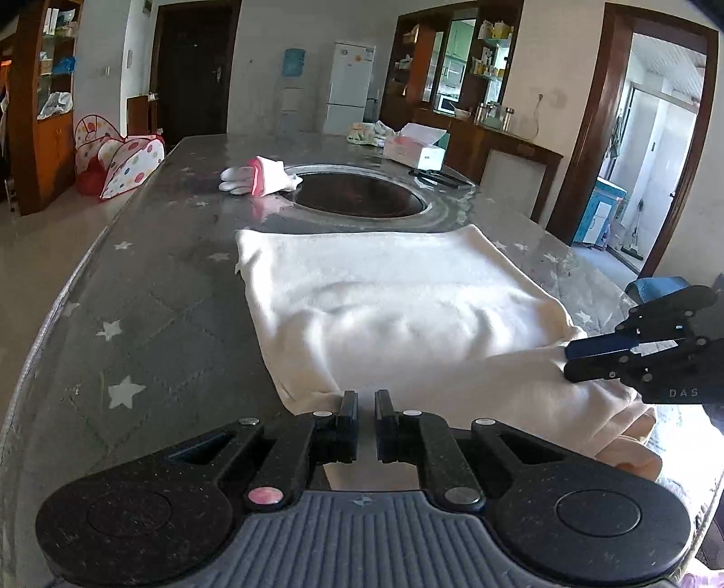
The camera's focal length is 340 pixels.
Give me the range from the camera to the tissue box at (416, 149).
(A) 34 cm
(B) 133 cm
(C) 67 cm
(C) 67 cm
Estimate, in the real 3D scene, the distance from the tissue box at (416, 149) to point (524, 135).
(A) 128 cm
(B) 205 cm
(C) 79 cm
(B) 205 cm
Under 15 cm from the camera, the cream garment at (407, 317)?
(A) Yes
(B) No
(B) No
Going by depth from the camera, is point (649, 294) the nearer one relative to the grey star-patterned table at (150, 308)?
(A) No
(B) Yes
(A) No
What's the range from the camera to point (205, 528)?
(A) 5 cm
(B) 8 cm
(A) 5 cm
